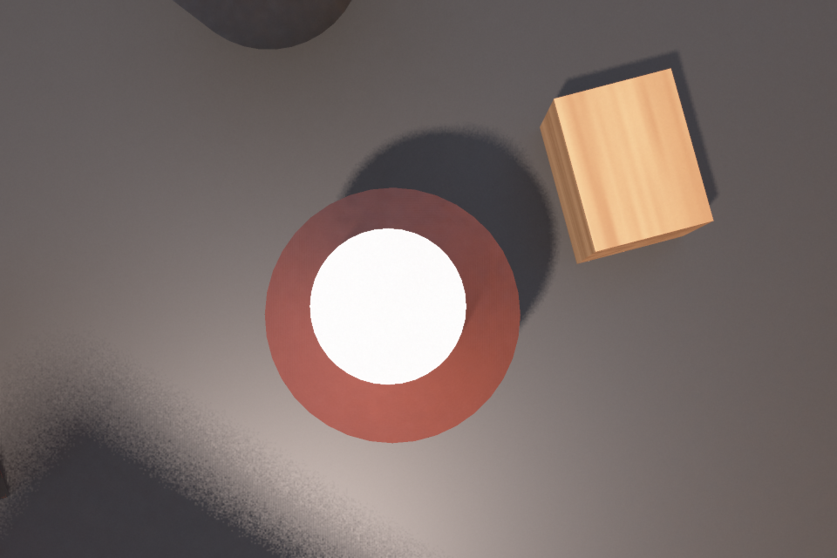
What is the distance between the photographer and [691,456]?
1.257ft

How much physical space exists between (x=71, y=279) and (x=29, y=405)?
0.128ft

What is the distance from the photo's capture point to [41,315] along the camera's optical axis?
38.6 centimetres

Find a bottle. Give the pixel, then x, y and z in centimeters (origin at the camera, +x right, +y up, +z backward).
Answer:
[392, 315], at (-0.5, -0.7, -25.3)

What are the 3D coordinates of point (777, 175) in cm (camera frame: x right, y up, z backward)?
(10.6, 3.1, -38.9)

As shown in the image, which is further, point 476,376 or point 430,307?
point 476,376

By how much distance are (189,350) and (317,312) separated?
0.14 meters

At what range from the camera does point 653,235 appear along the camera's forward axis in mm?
346

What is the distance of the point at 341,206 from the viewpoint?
0.29 meters

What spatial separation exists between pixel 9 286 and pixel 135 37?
0.271 ft

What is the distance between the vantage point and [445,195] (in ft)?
1.27

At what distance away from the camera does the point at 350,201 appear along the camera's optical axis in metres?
0.29

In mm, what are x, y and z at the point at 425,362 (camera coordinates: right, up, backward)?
(1, -16, -252)

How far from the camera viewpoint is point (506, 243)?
1.271 feet

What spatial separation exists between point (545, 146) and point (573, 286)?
0.04 metres

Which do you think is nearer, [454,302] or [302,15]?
[454,302]

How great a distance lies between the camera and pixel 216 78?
0.39m

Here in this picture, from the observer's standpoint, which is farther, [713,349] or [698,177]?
[713,349]
